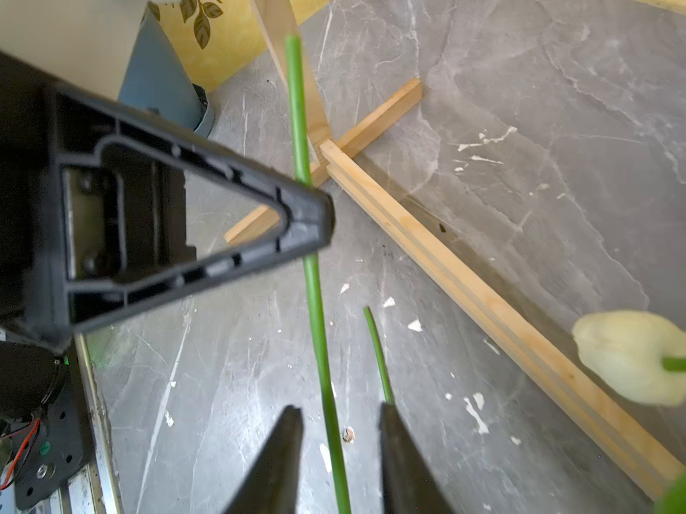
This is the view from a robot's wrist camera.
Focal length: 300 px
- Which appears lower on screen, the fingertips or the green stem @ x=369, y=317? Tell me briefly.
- In the image, the fingertips appear lower than the green stem @ x=369, y=317.
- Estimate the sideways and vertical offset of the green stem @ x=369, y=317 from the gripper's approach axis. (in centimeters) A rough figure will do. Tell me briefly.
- Move the gripper 3 centimeters right and 8 centimeters down.
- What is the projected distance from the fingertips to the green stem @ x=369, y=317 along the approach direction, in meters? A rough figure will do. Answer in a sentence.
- The gripper's remaining advance to be level with the green stem @ x=369, y=317 is 0.15 meters.
